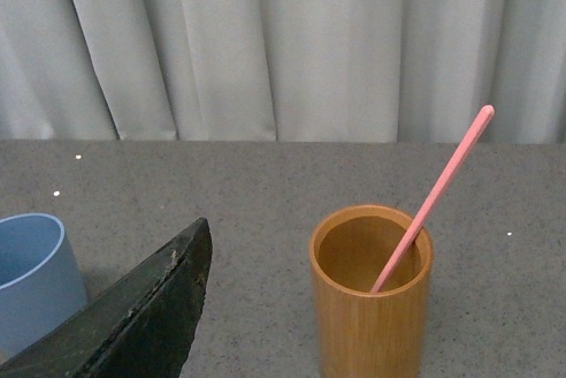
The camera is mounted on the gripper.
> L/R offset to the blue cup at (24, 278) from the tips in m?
0.234 meters left
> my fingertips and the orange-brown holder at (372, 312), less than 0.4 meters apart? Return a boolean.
true
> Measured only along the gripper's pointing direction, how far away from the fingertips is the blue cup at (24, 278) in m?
~0.141 meters
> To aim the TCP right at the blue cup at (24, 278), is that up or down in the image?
down
